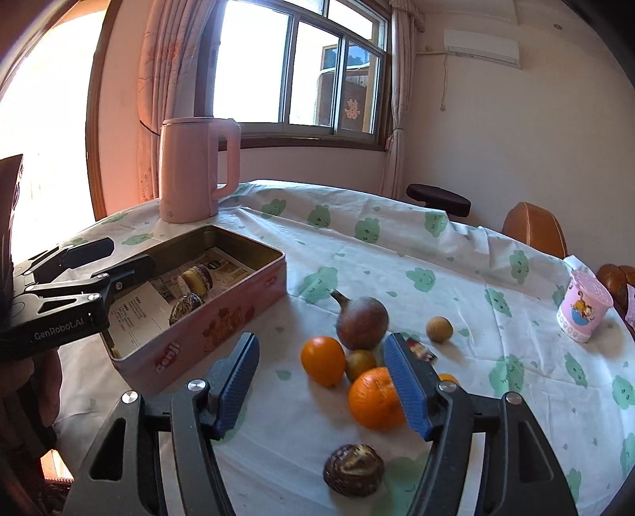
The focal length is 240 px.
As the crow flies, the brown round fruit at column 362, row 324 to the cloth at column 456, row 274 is 9.5 inches.
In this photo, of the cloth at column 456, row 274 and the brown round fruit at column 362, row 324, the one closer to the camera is the brown round fruit.
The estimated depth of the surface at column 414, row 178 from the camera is 89.4 inches.
